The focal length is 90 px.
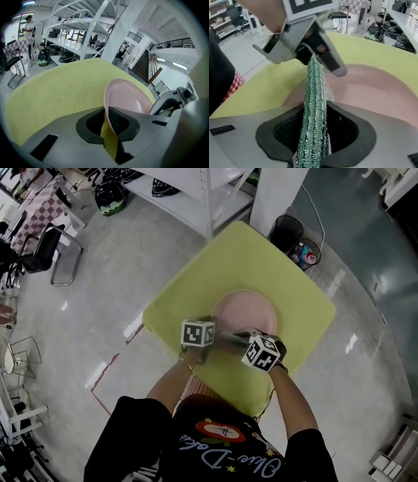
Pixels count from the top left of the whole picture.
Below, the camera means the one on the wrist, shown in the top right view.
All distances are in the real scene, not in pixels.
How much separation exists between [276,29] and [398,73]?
1.054 ft

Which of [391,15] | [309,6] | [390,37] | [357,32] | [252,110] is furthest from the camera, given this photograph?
[357,32]

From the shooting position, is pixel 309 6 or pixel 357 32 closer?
pixel 309 6

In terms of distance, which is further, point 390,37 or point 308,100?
point 390,37

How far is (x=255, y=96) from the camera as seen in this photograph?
19.0cm

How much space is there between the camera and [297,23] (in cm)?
8.8

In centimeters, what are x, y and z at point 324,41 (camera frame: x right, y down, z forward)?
(1.6, -5.9, 11.5)

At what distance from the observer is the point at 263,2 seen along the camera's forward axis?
0.283 feet

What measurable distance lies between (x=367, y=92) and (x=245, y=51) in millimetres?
2569

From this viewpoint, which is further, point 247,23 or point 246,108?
point 247,23

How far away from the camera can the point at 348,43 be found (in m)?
0.298

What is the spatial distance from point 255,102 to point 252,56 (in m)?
1.994

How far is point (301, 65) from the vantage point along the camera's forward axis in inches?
9.11

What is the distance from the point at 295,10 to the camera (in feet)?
0.253

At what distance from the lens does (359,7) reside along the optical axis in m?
1.239

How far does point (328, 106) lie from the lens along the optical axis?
9.7cm

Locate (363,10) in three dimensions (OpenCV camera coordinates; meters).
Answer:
(1.248, -1.731, 1.479)

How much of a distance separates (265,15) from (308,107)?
0.148m

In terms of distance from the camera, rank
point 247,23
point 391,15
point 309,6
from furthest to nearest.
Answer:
point 247,23
point 391,15
point 309,6

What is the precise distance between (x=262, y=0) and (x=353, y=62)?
261mm

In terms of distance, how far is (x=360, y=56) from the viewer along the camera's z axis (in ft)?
0.831

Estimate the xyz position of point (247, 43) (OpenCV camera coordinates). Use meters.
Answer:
(-1.956, -1.057, 2.045)

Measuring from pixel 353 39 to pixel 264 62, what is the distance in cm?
164.4
